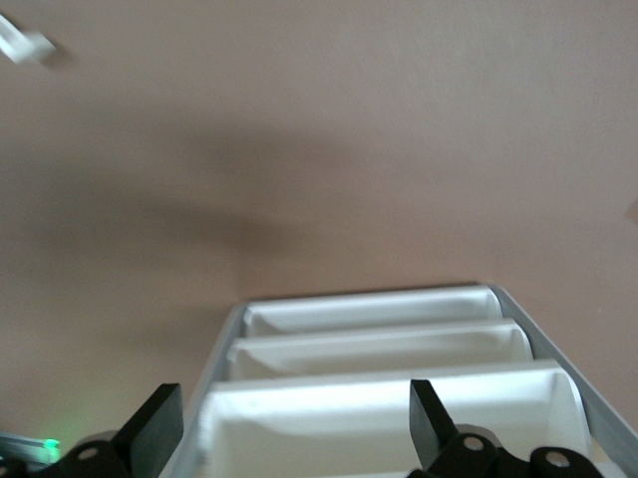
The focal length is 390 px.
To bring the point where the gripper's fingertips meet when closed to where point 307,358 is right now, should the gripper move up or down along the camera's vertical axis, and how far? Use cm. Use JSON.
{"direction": "down", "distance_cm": 3.9}

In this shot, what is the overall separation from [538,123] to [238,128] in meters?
0.27

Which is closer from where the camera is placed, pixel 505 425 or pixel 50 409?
pixel 505 425

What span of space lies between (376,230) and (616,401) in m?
0.37

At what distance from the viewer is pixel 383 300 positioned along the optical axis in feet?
1.32

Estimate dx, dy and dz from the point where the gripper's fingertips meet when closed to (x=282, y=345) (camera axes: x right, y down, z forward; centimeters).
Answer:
(-2.5, 2.8, 17.7)

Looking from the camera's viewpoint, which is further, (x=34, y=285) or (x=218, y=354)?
(x=34, y=285)

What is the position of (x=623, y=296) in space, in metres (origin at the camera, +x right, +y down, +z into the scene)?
(0.323, 0.057, 0.410)

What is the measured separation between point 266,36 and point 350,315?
0.894 ft

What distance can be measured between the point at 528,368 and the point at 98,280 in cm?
41.4

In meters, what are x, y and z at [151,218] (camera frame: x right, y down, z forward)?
(-0.171, -0.025, 0.385)

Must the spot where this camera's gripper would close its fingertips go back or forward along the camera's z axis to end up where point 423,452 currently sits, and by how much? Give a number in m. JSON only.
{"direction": "back", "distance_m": 0.037}

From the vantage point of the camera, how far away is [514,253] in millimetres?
394

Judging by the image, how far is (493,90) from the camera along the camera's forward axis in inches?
13.27

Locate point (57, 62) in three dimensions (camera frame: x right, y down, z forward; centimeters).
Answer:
(-22.9, -15.7, 33.2)

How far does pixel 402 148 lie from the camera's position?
1.172ft

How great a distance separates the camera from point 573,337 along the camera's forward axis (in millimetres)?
430

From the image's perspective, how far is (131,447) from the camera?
113mm

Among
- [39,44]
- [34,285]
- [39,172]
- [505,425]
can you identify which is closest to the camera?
[505,425]

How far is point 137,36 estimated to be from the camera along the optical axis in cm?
32.4

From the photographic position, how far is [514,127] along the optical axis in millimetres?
349

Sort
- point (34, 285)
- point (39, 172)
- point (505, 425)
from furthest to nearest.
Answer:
point (34, 285) → point (39, 172) → point (505, 425)

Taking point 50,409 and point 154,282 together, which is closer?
point 154,282

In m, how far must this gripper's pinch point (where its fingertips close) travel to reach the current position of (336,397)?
0.12

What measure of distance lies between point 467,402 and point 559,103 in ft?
0.89

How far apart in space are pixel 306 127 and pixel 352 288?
17.1 centimetres

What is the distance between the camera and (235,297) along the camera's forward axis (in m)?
0.42
